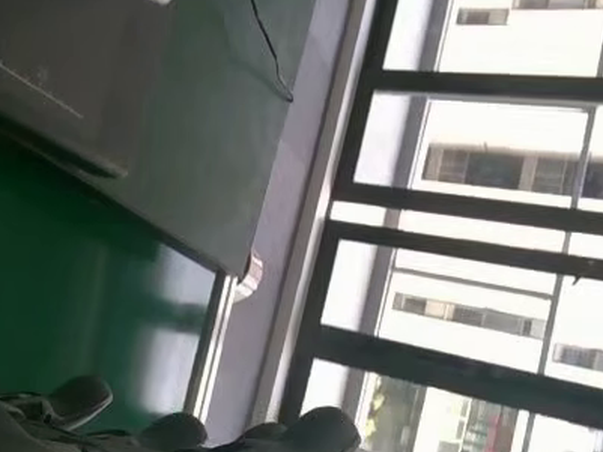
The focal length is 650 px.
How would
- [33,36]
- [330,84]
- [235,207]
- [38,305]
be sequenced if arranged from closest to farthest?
[33,36] < [38,305] < [235,207] < [330,84]

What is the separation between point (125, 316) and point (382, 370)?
2.304 meters

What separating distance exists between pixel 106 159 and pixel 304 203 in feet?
7.454

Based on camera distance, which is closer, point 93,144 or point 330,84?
point 93,144

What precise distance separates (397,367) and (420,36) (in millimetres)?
1481

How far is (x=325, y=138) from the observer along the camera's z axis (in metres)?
2.691

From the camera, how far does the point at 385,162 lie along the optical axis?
306.8 cm

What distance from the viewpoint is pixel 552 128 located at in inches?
117.76

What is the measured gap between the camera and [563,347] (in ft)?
8.839

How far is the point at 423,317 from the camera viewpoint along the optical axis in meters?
2.838

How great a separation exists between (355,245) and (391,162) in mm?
418

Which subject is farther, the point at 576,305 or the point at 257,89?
the point at 576,305

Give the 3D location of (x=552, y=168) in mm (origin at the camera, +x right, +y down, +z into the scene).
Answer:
(1022, -232, 2943)

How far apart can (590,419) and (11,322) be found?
2510 millimetres

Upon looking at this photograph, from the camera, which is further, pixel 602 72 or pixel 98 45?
pixel 602 72

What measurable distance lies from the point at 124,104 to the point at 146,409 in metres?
0.359

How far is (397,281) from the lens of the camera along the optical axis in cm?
290.3

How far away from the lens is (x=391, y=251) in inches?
115.68

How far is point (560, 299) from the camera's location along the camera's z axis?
9.019 ft

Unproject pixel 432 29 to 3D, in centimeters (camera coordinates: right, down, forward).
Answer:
(56.9, -88.7, 313.4)

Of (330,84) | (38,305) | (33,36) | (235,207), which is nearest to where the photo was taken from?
(33,36)

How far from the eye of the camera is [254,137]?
673 mm

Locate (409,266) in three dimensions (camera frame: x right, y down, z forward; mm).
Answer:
(449, 179, 2913)
